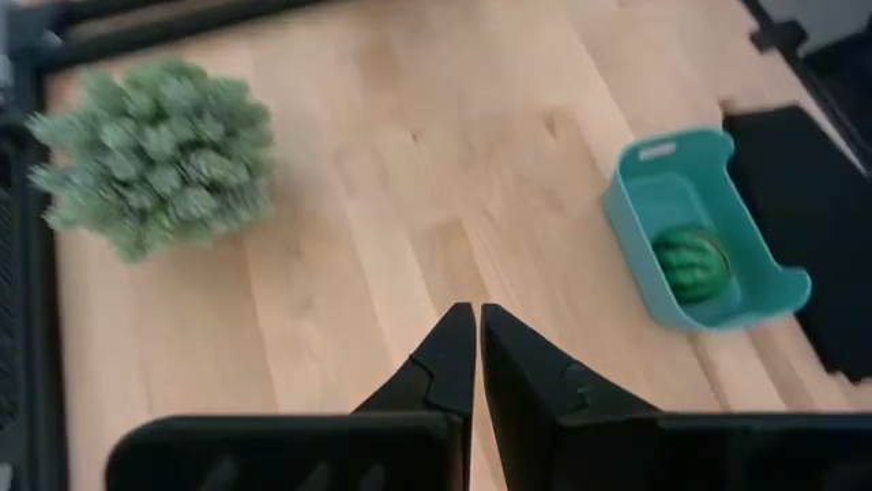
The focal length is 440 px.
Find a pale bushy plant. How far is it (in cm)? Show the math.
Position in the image: (161, 138)
Edges: (135, 68), (168, 244)
Span in the image = sqrt((168 - 135)^2 + (244 - 68)^2) = 179 px
Physical span: about 11.4 cm
Depth = focal length * physical span / span in the image = 440 * 11.4 / 179 = 28.0 cm
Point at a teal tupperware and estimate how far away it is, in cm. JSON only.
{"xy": [671, 191], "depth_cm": 38.9}
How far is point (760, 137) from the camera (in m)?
0.38
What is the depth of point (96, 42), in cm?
44.0
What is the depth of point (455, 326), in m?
0.09
